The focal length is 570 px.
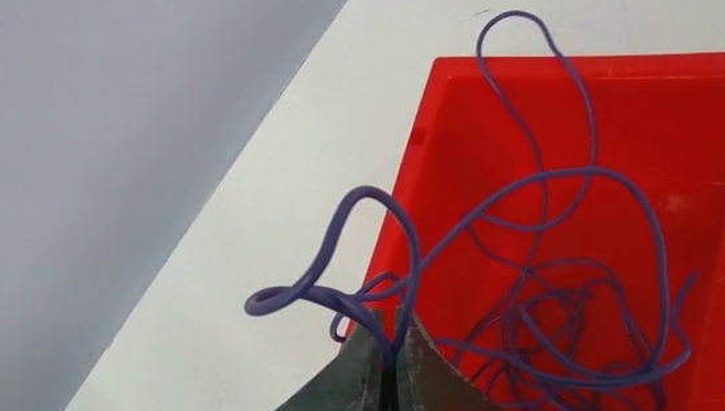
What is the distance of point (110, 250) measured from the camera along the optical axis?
435mm

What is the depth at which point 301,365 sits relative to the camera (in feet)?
0.998

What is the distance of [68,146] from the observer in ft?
1.265

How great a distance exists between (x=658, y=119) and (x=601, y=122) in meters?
0.019

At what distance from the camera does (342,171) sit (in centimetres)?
34.1

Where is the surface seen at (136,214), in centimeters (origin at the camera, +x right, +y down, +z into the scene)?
(-16.8, 0.8, 43.5)

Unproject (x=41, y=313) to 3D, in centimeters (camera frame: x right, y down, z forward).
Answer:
(-23.5, 8.0, 42.5)

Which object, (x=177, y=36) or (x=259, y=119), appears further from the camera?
(x=259, y=119)

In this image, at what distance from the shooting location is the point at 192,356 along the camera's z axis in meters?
0.352

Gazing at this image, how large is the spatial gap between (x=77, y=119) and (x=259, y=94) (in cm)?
13.1

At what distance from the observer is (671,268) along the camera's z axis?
0.220 m

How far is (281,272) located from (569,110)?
196mm

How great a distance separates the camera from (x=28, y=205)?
38.7 cm

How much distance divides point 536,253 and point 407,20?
7.05 inches

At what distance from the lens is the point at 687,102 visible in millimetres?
175

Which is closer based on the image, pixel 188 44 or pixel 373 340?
pixel 373 340

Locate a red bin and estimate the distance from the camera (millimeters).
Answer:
(713, 114), 174 millimeters

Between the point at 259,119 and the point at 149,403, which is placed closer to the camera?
the point at 149,403
